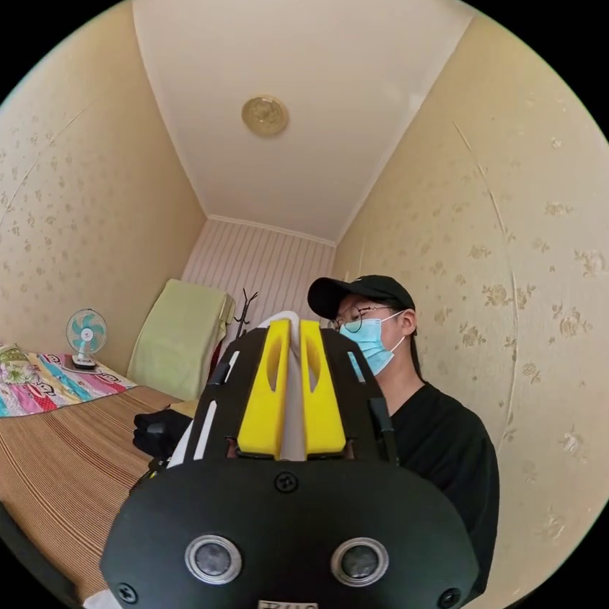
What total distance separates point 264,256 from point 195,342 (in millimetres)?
1803

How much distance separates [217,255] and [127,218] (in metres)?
1.709

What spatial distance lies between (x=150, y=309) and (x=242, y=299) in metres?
1.435

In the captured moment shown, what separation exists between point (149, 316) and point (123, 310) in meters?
0.488

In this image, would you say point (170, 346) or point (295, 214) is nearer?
point (170, 346)

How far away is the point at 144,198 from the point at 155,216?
0.320m

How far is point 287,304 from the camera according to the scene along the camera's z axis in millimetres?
3256

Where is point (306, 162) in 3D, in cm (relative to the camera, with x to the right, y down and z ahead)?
(4.0, -179.6, 224.7)

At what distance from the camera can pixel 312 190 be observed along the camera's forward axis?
2.678 meters

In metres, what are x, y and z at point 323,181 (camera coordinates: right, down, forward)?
(0.268, -1.656, 2.480)

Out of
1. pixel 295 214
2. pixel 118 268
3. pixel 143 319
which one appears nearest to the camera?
pixel 118 268

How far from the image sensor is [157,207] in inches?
82.40

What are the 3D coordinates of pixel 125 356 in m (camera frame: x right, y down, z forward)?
(-2.329, 0.617, 1.963)

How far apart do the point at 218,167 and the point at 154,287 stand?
194.9 cm

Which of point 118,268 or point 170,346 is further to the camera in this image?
point 170,346

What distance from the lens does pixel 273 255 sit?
343.9 centimetres

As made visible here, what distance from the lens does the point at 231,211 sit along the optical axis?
331.3cm

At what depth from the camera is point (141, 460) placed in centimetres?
58.6

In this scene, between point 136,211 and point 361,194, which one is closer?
point 136,211

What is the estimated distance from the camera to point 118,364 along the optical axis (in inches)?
71.78

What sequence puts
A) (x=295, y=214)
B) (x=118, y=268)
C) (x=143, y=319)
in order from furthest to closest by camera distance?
(x=295, y=214), (x=143, y=319), (x=118, y=268)

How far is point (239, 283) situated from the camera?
3223 millimetres

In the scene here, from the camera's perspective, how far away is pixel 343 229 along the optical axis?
332.6 centimetres
